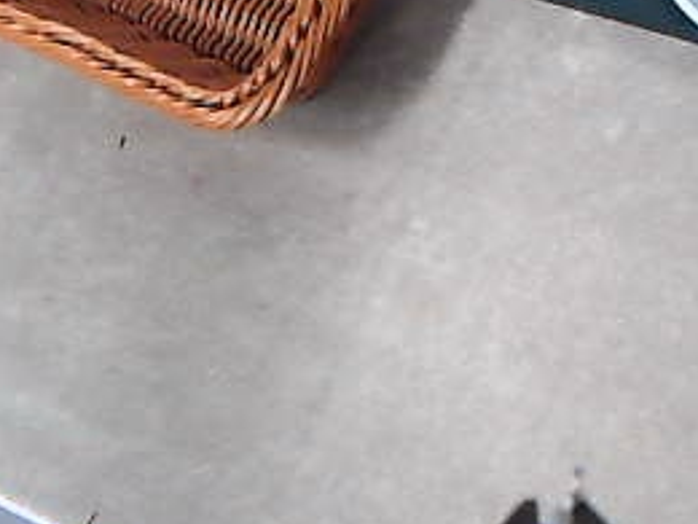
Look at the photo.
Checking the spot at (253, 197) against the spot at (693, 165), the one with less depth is the spot at (693, 165).
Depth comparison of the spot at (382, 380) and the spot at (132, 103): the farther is the spot at (132, 103).
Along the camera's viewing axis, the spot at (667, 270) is four hundred ten millimetres out.
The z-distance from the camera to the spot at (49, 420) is five hundred ten millimetres.
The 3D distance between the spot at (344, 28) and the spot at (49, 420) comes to one hundred ninety-seven millimetres.
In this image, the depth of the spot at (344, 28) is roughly four hundred sixty millimetres.
